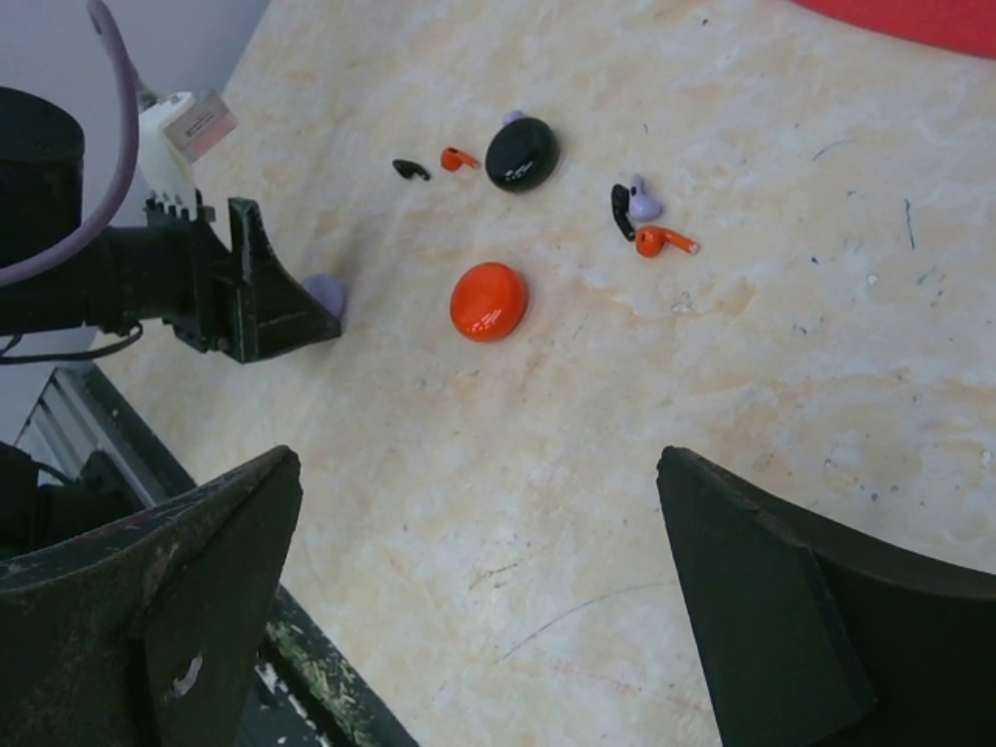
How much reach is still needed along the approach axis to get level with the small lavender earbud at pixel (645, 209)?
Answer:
19.9 centimeters.
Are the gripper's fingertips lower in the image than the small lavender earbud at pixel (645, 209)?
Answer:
Yes.
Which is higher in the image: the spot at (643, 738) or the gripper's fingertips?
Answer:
The gripper's fingertips.
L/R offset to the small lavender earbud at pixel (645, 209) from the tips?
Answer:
Right by 8.4 centimeters.
